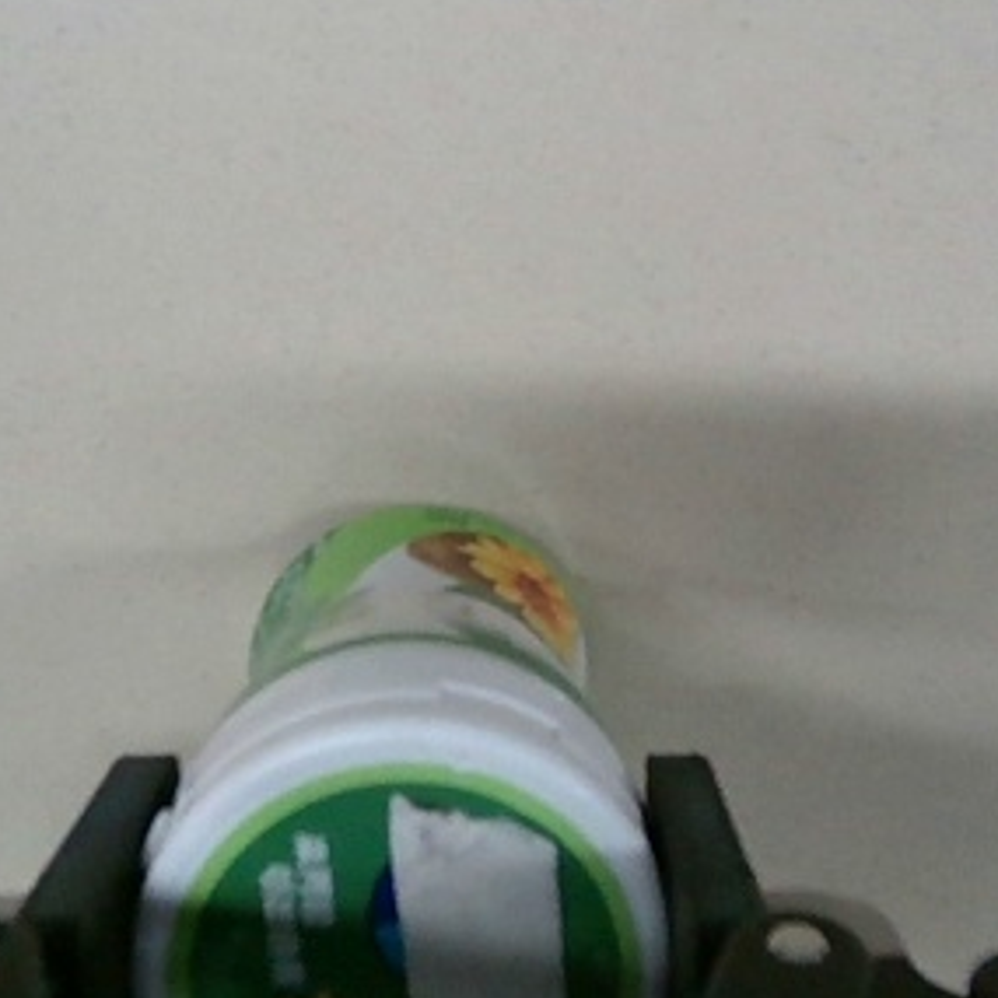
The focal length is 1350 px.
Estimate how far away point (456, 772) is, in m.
0.128
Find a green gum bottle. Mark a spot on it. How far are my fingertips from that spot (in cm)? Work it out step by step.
Where the fingertips would meet: at (418, 806), depth ≈ 15.5 cm
Green gum bottle: at (407, 905), depth ≈ 12.9 cm
Ahead = object depth − fingertip depth = 12.9 − 15.5 = -2.6 cm
Right of the fingertips ≈ 0.1 cm
Down from the fingertips ≈ 0.1 cm
Straight-line distance = √(ahead² + right² + down²) = √((-2.6)² + 0.1² + 0.1²) = 2.6 cm
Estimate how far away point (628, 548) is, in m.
0.210
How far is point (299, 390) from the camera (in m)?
0.208
